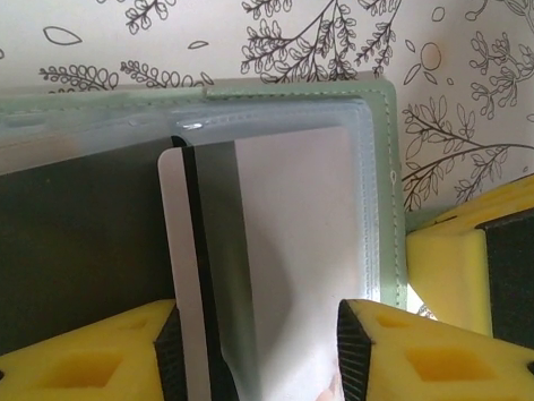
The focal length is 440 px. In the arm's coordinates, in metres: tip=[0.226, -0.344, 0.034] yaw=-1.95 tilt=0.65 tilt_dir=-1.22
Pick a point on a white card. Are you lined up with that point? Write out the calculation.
White card: at (281, 248)
Where the gripper would land if lowered vertically: (253, 311)
Error right in the picture ≈ 0.008 m
Error up in the picture ≈ 0.013 m
Picture right, in the arm's axes = (cos(yaw), sin(yaw)) = (cos(-1.95), sin(-1.95)) = (-0.370, -0.929)
Picture up, in the arm's axes = (-sin(yaw), cos(yaw)) = (0.929, -0.370)
Move = error right × picture right + error up × picture up = 0.008 × (-0.370, -0.929) + 0.013 × (0.929, -0.370) = (0.009, -0.012) m
Goal = tip + move = (0.226, -0.344) + (0.009, -0.012) = (0.235, -0.356) m
Distance to move = √(0.009² + (-0.012)²) = 0.015 m
Lined up (within 0.02 m)? 0.015 < 0.02, so yes
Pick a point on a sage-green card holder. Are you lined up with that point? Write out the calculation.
Sage-green card holder: at (384, 182)
Where the gripper would land if lowered vertically: (253, 311)
Error right in the picture ≈ 0.049 m
Error up in the picture ≈ 0.025 m
Picture right, in the arm's axes = (cos(yaw), sin(yaw)) = (cos(-1.95), sin(-1.95)) = (-0.370, -0.929)
Picture up, in the arm's axes = (-sin(yaw), cos(yaw)) = (0.929, -0.370)
Move = error right × picture right + error up × picture up = 0.049 × (-0.370, -0.929) + 0.025 × (0.929, -0.370) = (0.005, -0.055) m
Goal = tip + move = (0.226, -0.344) + (0.005, -0.055) = (0.231, -0.399) m
Distance to move = √(0.005² + (-0.055)²) = 0.055 m
Lined up (within 0.02 m)? 0.055 ≥ 0.02, so no
